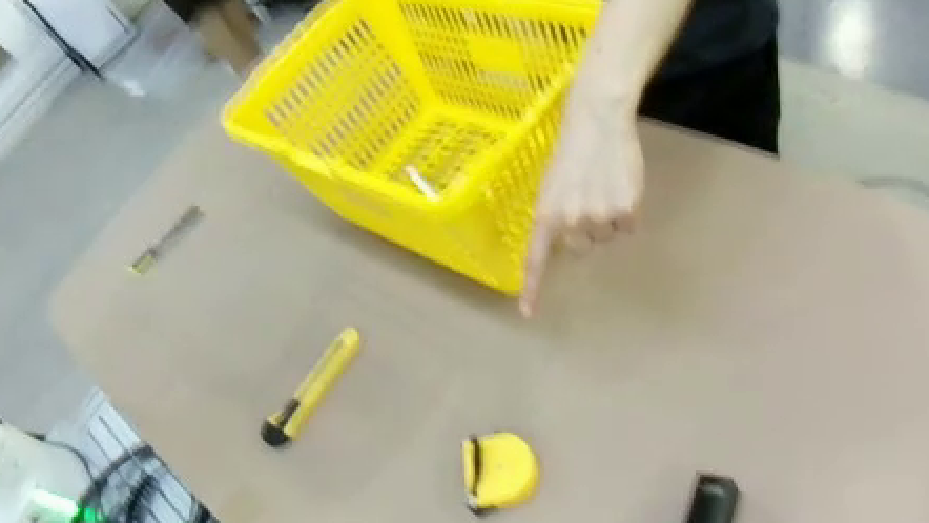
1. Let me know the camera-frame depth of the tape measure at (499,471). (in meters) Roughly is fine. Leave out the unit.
0.61
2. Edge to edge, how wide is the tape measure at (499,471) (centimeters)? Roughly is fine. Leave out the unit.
6
